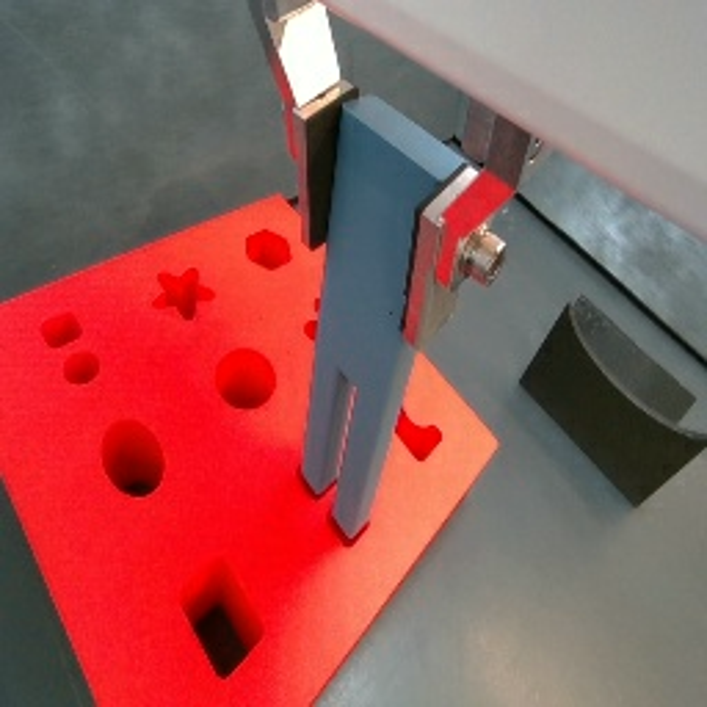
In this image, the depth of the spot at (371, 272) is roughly 5.5 in.
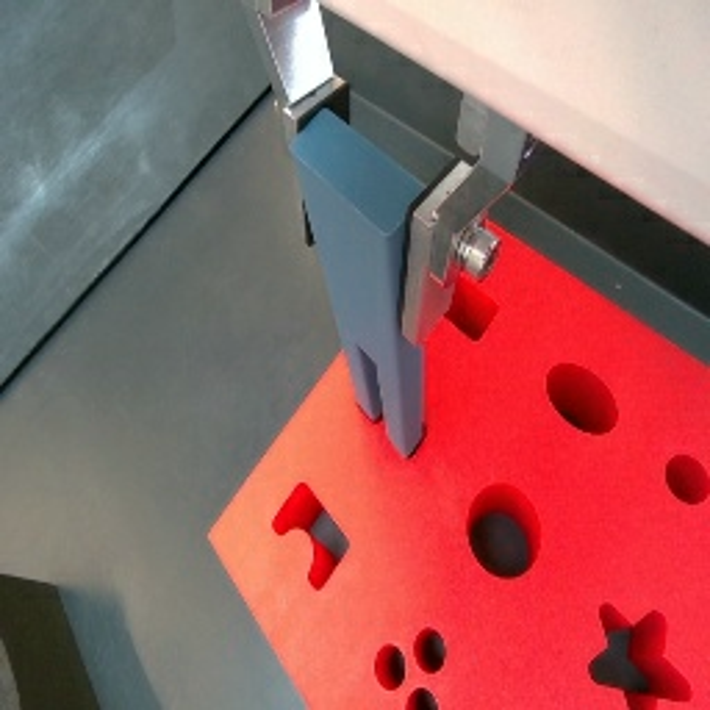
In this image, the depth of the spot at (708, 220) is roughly 2.4 in.
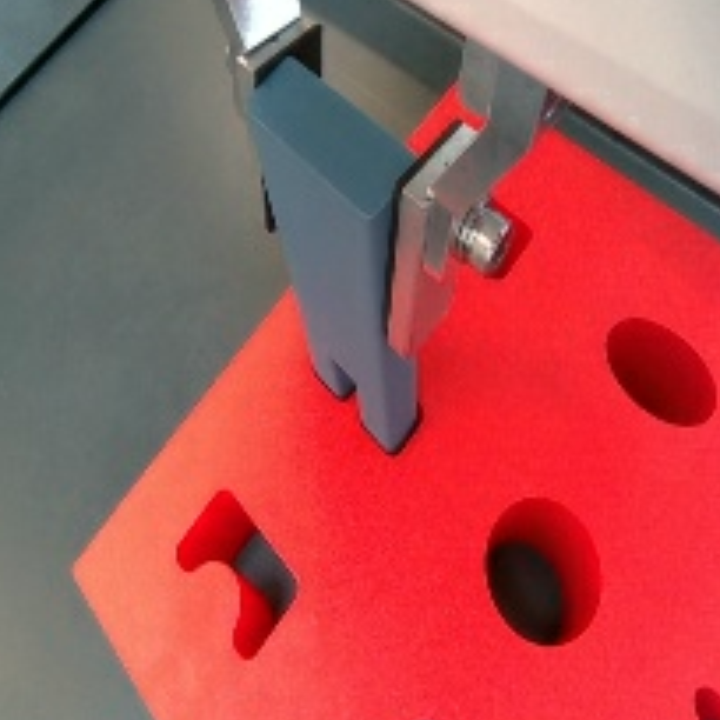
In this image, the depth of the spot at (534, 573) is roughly 8.5 in.
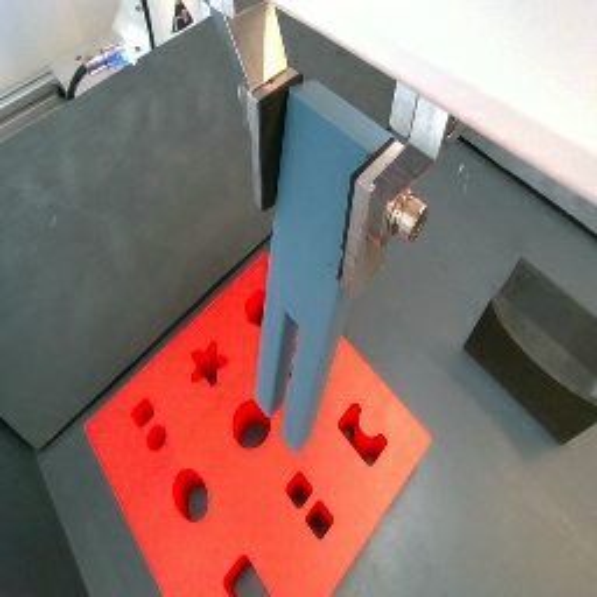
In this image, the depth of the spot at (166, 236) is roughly 16.6 in.
